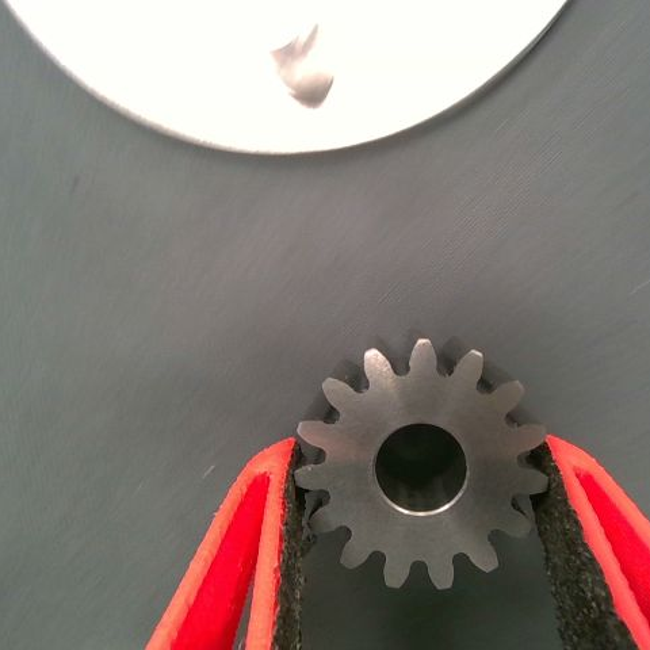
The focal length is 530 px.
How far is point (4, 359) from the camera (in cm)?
12.0
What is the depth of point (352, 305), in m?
0.12
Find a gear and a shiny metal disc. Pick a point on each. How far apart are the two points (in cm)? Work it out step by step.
Gear: at (423, 473), depth ~ 9.5 cm
Shiny metal disc: at (260, 75), depth ~ 11.2 cm
Gap in the image plane ~ 8.8 cm
Depth gap = 11.2 - 9.5 = 1.7 cm
Total distance = sqrt(gap in the image plane**2 + depth gap**2) = sqrt(8.8**2 + 1.7**2) = 9.0 cm
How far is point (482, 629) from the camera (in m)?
0.12
